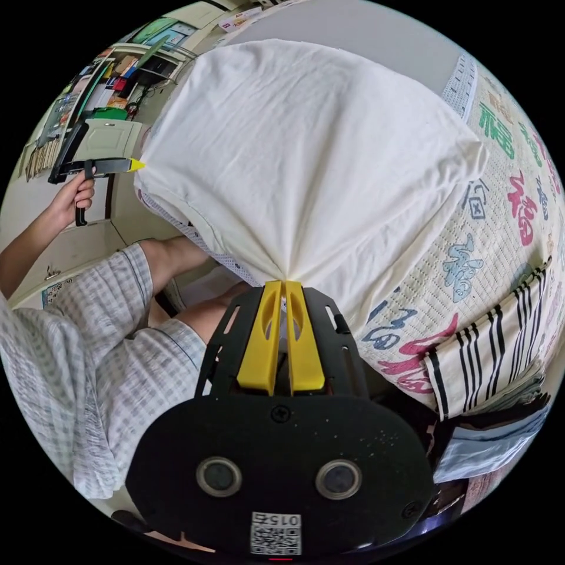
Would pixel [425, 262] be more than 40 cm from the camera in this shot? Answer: no
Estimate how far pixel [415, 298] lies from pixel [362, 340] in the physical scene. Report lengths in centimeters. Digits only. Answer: 10.2
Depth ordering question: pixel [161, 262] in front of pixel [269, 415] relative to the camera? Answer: no
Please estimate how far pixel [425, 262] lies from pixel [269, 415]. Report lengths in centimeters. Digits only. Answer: 23.6
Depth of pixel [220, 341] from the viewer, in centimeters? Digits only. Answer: 7.5
